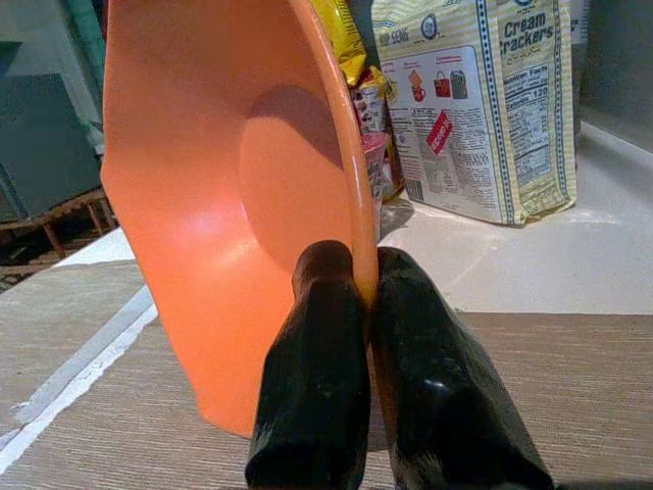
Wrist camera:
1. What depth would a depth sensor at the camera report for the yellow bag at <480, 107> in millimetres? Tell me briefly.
It's roughly 290 mm from the lens.
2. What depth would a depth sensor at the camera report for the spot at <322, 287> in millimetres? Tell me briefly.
It's roughly 73 mm from the lens.
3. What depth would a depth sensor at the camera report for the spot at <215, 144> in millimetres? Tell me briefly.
It's roughly 216 mm from the lens.
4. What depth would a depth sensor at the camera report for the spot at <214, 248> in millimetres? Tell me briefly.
It's roughly 231 mm from the lens.
